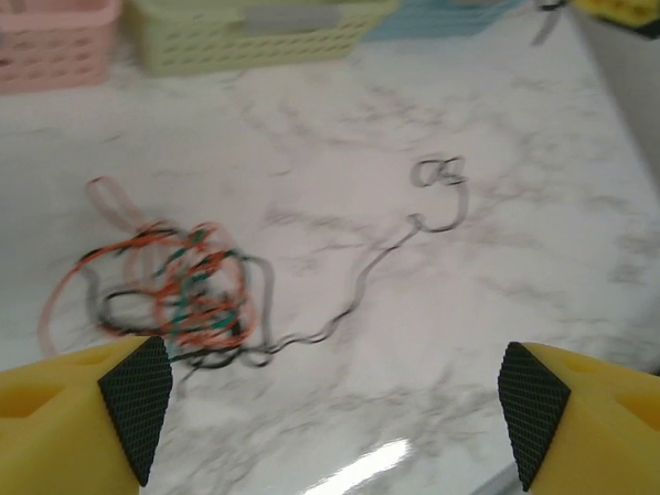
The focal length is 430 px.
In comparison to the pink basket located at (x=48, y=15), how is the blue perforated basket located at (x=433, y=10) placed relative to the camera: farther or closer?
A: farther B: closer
A
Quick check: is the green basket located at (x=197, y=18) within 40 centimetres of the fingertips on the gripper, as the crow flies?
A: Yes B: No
A
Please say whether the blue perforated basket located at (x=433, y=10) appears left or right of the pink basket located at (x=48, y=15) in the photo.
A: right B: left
A
